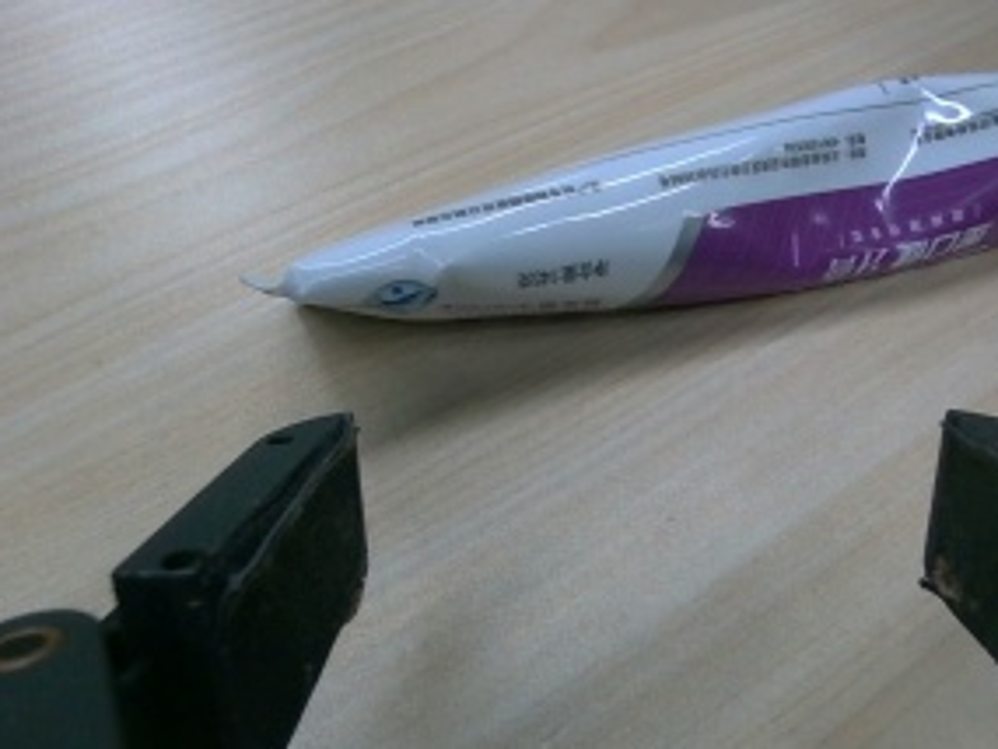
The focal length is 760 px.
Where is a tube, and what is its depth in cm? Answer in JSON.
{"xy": [901, 173], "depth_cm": 14.9}
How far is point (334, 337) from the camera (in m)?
0.153
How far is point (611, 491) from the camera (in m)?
0.136
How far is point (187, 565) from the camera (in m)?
0.064
